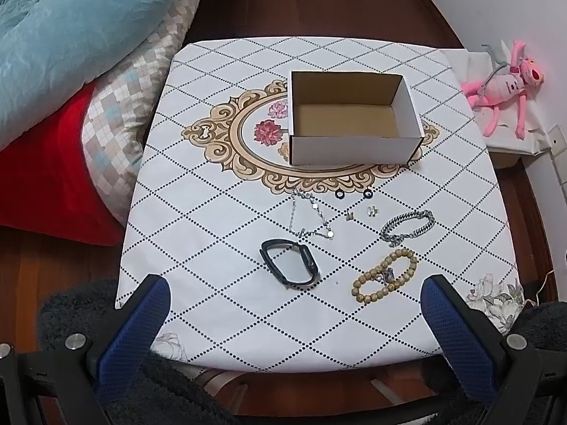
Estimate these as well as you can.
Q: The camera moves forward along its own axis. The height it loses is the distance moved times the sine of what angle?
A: 69 degrees.
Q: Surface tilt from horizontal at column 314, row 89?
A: 82 degrees.
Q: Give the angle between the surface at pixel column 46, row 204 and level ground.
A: 72 degrees.
